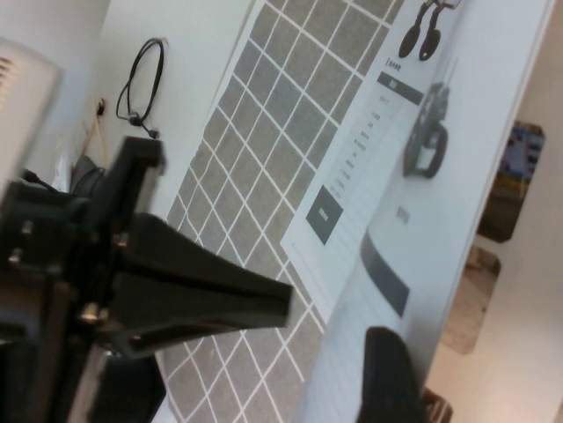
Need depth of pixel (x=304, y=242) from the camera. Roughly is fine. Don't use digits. sixteen inches
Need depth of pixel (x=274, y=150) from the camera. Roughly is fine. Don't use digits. nineteen inches
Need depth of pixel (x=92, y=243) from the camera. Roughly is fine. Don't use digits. eight inches
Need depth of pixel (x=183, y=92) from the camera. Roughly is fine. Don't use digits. twenty-six inches
